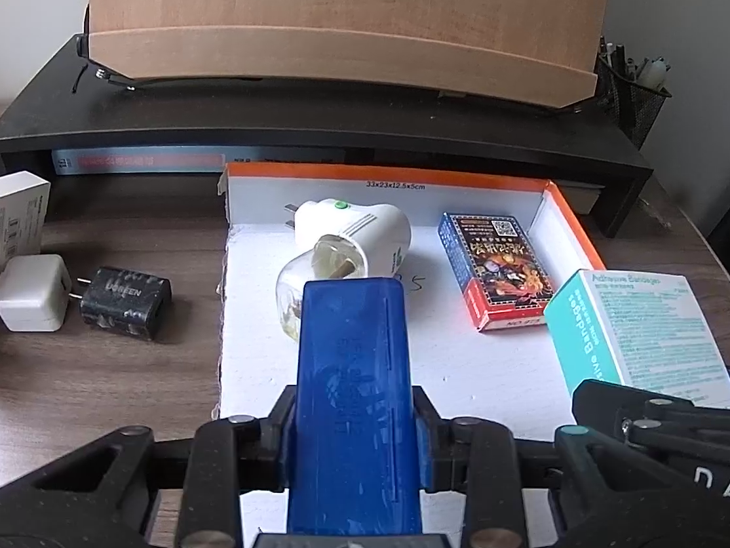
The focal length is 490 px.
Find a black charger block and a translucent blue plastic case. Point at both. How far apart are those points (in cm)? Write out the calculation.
Black charger block: pixel (126, 303), depth ≈ 24.4 cm
Translucent blue plastic case: pixel (352, 402), depth ≈ 12.2 cm
Difference across the image ≈ 12.3 cm
Depth difference = 24.4 − 12.2 = 12.2 cm
Straight-line distance = √(difference across the image² + depth difference²) = √(12.3² + 12.2²) = 17.3 cm
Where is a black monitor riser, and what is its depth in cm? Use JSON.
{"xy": [316, 130], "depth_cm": 28.2}
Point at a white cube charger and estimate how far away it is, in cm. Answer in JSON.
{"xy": [31, 293], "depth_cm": 23.0}
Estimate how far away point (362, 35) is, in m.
0.29
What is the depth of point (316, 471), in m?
0.11
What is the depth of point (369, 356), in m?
0.13
